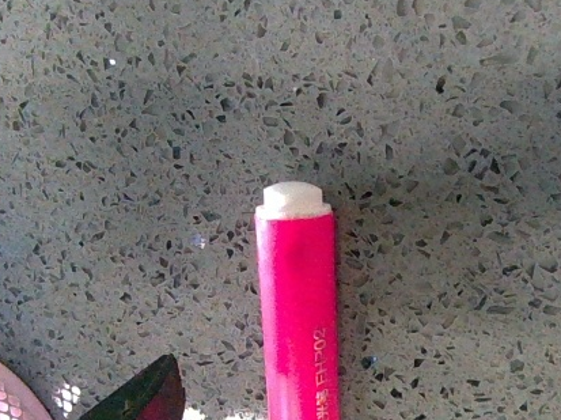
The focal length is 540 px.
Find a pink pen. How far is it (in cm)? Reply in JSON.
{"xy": [292, 219], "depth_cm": 10.2}
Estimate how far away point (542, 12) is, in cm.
9.5
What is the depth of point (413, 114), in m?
0.105
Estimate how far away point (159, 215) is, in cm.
12.6
